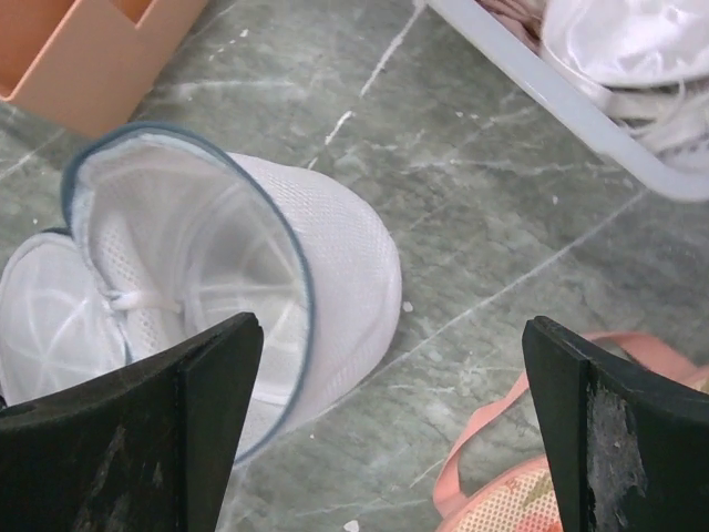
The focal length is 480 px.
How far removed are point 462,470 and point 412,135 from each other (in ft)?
0.792

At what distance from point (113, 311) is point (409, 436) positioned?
204 mm

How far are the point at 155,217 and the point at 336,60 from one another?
17.3 cm

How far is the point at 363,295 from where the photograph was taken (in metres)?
0.282

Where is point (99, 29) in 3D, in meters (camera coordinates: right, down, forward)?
(-0.155, -0.145, 0.311)

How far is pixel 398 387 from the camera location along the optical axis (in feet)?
1.117

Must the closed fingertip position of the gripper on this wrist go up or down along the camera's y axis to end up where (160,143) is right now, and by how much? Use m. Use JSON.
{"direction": "up", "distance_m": 0.075}

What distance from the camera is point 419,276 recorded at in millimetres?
342

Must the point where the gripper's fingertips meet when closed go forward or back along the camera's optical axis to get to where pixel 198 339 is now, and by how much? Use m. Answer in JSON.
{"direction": "back", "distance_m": 0.028}

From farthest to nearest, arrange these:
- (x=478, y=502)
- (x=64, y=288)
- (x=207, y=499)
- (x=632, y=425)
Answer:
(x=64, y=288), (x=478, y=502), (x=207, y=499), (x=632, y=425)

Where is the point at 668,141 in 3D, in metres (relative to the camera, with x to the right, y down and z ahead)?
(0.190, -0.076, 0.269)

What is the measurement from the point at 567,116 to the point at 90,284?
29.4 cm

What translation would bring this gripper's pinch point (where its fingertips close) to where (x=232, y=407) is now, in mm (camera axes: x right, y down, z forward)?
(-43, 19, -20)

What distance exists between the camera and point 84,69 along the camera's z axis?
1.050ft

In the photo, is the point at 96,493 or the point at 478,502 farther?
the point at 478,502

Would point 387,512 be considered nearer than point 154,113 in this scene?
Yes

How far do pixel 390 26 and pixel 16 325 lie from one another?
0.330 metres

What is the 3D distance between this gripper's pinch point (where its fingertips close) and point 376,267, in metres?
0.144

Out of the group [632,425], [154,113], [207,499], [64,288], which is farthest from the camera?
[154,113]

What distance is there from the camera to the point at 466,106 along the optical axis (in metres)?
0.343

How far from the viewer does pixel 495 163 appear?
0.338 meters

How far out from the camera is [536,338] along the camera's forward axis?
127 mm

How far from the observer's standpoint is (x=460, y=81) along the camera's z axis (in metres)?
0.345

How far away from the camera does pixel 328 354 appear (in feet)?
0.858

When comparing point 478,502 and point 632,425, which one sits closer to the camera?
point 632,425

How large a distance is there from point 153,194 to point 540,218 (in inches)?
9.88

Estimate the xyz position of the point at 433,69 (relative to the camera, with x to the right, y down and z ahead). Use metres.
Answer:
(0.059, -0.145, 0.348)
